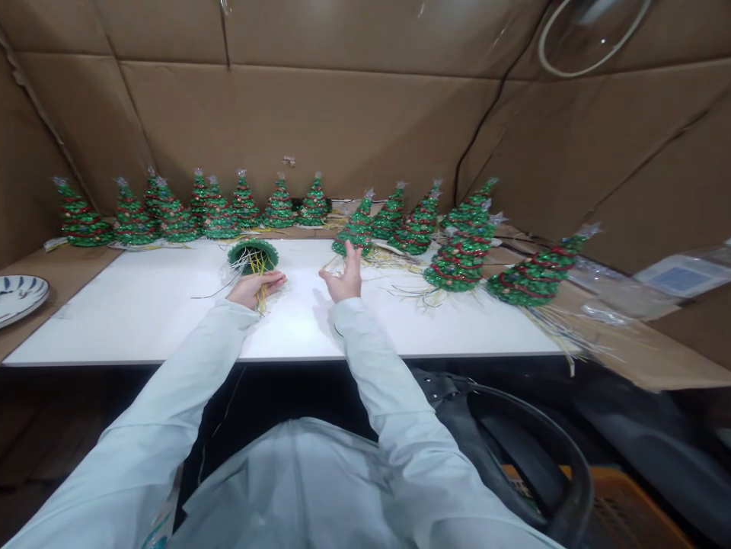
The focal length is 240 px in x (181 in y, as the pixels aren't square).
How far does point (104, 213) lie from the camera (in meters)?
0.538

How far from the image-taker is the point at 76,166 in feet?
1.446

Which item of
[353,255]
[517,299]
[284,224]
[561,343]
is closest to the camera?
[353,255]

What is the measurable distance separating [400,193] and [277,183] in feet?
1.083

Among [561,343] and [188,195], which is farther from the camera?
[188,195]

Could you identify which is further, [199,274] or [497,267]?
[497,267]

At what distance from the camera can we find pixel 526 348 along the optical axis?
1.505 ft

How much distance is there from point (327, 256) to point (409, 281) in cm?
19.9

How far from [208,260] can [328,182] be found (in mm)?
481

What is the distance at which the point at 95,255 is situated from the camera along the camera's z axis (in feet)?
1.315

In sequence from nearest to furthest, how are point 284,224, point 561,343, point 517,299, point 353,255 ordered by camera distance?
point 353,255, point 561,343, point 517,299, point 284,224

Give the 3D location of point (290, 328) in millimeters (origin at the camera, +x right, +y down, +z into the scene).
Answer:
(-119, 116, 370)

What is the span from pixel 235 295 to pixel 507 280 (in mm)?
510

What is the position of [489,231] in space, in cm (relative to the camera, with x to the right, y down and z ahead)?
(20.6, -10.1, 50.3)

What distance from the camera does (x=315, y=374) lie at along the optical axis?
58.5 centimetres

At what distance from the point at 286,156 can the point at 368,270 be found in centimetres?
46.7

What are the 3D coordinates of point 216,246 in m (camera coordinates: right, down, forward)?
(-0.374, -0.097, 0.538)

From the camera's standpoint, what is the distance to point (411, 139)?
0.724 metres

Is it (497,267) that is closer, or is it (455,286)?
(455,286)

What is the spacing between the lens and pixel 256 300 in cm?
37.5

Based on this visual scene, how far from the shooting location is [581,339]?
50.2 centimetres

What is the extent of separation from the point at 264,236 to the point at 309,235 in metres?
0.131

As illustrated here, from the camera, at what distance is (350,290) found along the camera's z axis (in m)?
0.373
